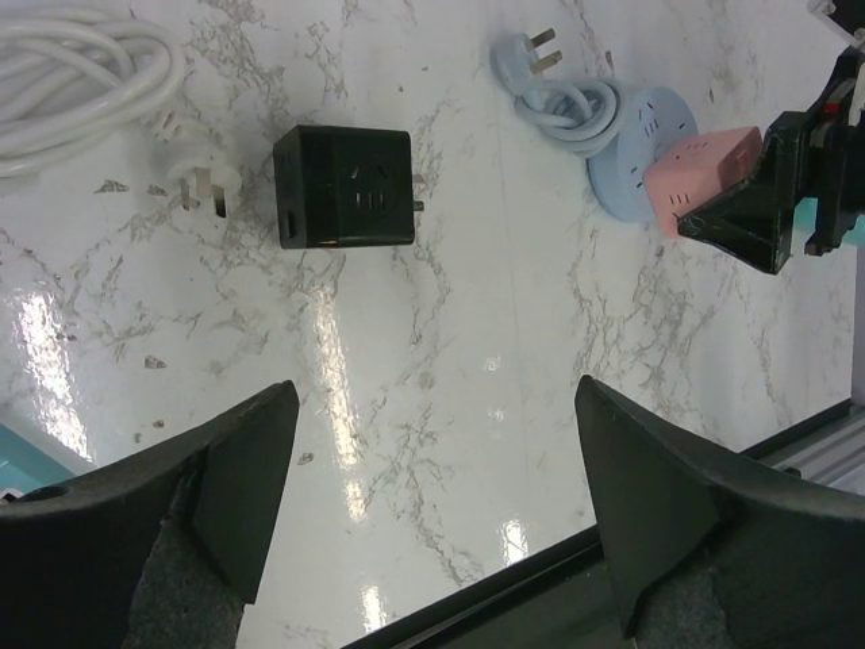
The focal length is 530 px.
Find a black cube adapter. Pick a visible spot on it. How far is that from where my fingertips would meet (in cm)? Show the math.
Where the fingertips would meet: pixel (434, 392), depth ≈ 14.9 cm
Black cube adapter: pixel (343, 179), depth ≈ 25.9 cm
Ahead = object depth − fingertip depth = 25.9 − 14.9 = 11.0 cm
Right of the fingertips ≈ -4.6 cm
Down from the fingertips ≈ -9.1 cm
Total distance = √(ahead² + right² + down²) = √(11.0² + (-4.6)² + (-9.1)²) = 15.0 cm
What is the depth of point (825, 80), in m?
0.56
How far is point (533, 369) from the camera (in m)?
0.41
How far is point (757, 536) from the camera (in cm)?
6.2
